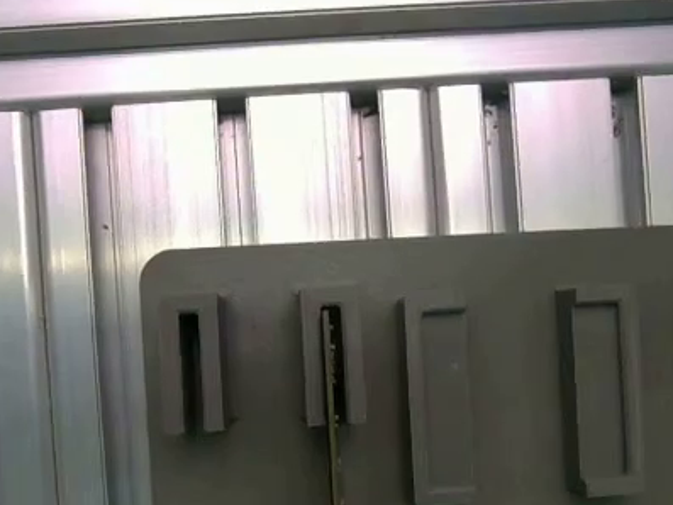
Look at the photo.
> Does the grey block located at (597, 316) measure wider than 1 cm?
1: No
2: Yes
2
> Holding the camera still, in which sideways direction must the grey block located at (597, 316) be moved to be centred in the image?
1: left
2: right
1
